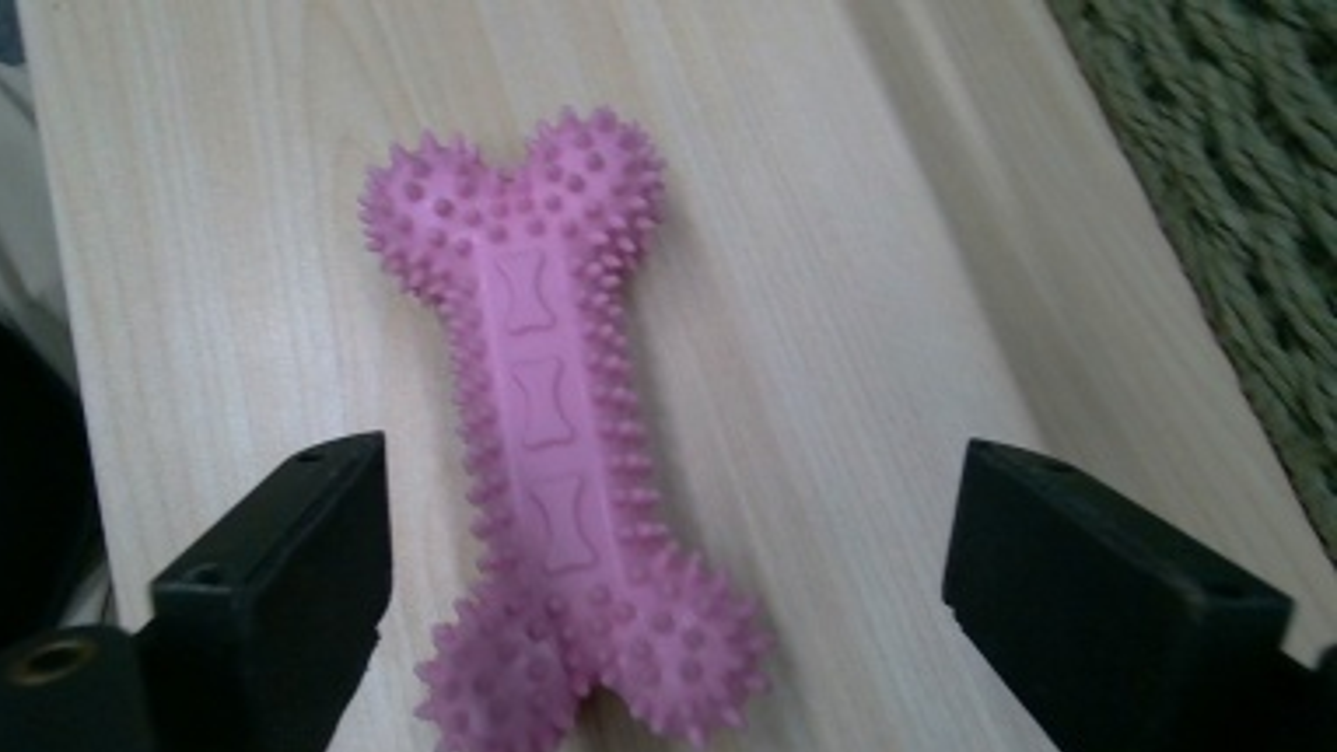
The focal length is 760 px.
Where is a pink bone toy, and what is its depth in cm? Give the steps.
Pixel: (509, 246)
Edge pixels: (475, 149), (593, 682)
Apparent size = √((593 - 475)² + (682 - 149)²) = 546 px
True size ≈ 9.8 cm
Distance from the camera = focal length × true size / apparent size = 760 × 9.8 / 546 = 13.6 cm
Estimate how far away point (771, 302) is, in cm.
16.2
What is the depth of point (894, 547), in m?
0.149
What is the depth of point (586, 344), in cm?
13.3
